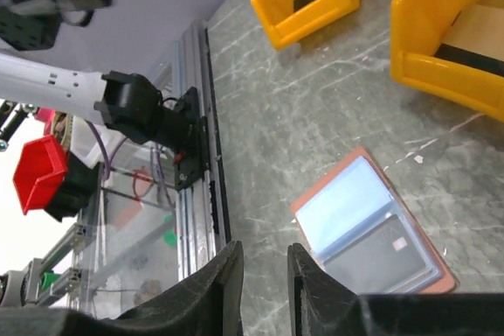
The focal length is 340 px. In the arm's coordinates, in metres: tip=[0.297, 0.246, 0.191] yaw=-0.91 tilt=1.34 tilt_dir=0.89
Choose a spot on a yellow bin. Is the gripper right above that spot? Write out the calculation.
Yellow bin: at (422, 20)
Going straight down, the gripper lands at: (423, 285)
Gap right in the image ~ 0.046 m
Gap up in the image ~ 0.209 m
Image right, in the arm's axes = (cos(yaw), sin(yaw)) = (cos(-0.91), sin(-0.91)) = (0.614, -0.790)
Image up, in the arm's axes = (-sin(yaw), cos(yaw)) = (0.790, 0.614)
Move = gap right * image right + gap up * image up = 0.046 * (0.614, -0.790) + 0.209 * (0.790, 0.614) = (0.193, 0.092) m
Target = tip + move = (0.297, 0.246) + (0.193, 0.092) = (0.490, 0.338) m
Length of the move = sqrt(0.193**2 + 0.092**2) = 0.214 m
Lined up (within 0.02 m)? 0.214 >= 0.02, so no
